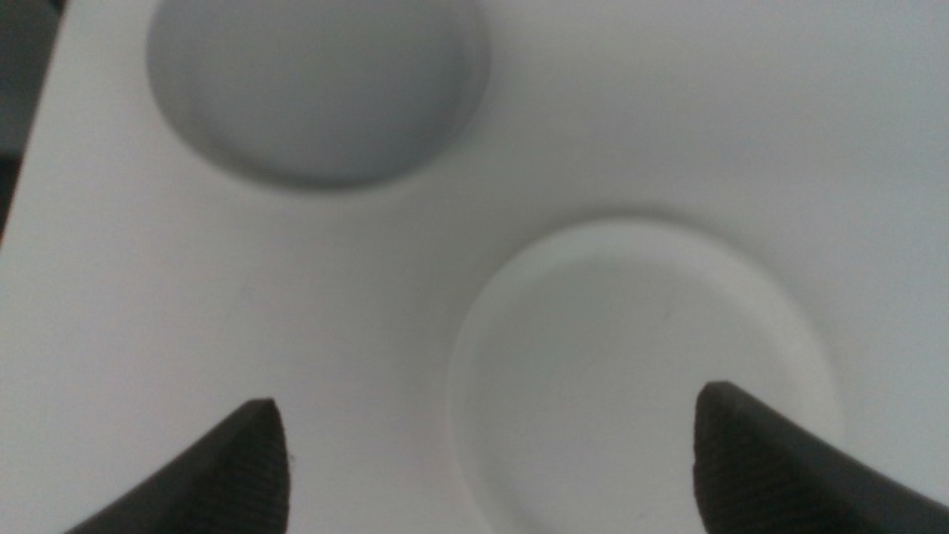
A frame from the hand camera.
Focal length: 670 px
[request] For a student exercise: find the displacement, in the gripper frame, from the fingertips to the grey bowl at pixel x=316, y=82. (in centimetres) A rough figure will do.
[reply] 9 centimetres to the left, then 3 centimetres up, then 30 centimetres forward
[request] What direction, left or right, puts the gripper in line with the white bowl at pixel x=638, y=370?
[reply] right
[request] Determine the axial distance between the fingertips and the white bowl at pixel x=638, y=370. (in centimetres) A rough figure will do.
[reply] 20 centimetres
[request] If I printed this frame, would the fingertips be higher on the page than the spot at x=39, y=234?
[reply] no
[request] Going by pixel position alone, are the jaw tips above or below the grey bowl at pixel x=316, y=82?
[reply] below
